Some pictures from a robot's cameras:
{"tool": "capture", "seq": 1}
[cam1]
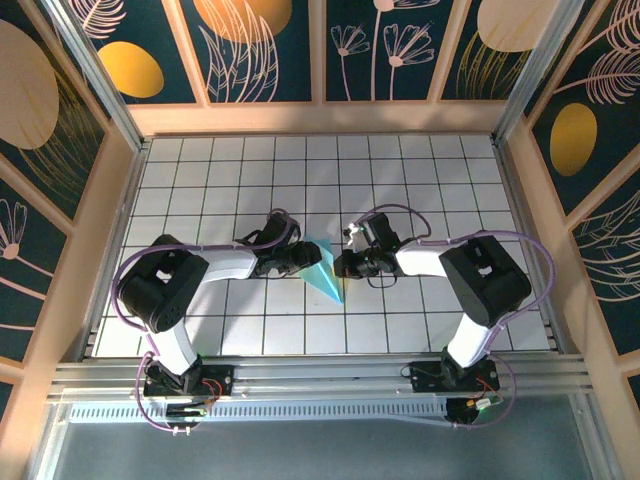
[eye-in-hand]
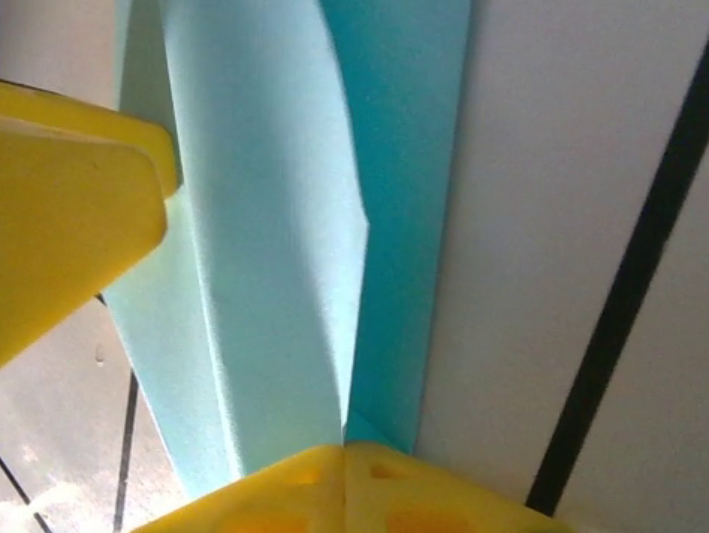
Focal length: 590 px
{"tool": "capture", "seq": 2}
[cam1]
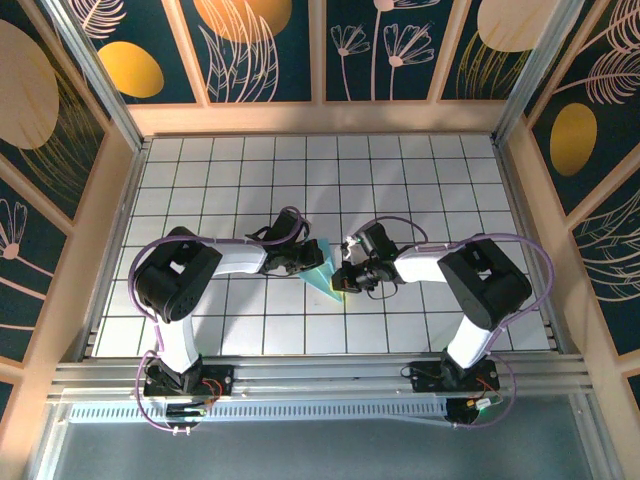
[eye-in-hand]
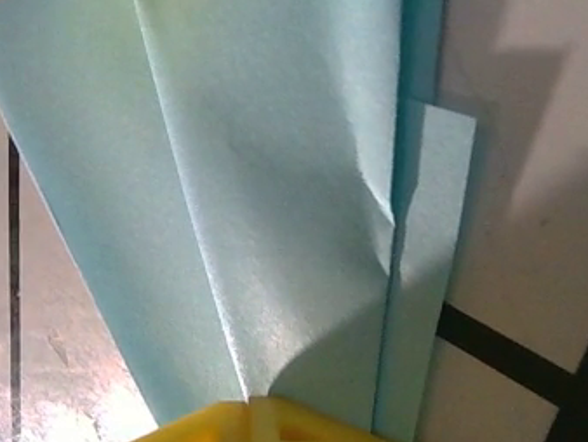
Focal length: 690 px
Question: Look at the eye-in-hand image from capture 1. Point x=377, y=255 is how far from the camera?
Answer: 0.093 meters

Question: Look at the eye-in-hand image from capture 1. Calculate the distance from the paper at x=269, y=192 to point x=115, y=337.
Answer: 0.079 meters

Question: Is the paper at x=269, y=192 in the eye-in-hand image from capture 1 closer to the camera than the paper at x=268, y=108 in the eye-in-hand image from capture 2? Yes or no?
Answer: No

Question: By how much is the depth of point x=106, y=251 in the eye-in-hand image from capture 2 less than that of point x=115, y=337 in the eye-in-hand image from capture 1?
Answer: 0.046 meters

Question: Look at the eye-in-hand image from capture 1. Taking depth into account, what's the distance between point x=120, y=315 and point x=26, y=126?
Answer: 0.079 meters

